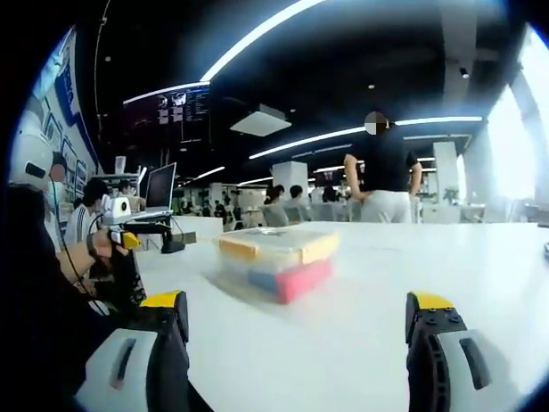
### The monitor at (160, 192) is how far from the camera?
912 millimetres or so.

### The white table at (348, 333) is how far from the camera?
174 millimetres or so.

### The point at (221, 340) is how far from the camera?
178 millimetres or so.

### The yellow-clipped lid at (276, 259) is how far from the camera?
274 millimetres or so.

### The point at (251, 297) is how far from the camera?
293 millimetres or so.

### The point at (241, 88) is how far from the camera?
2835 millimetres or so.

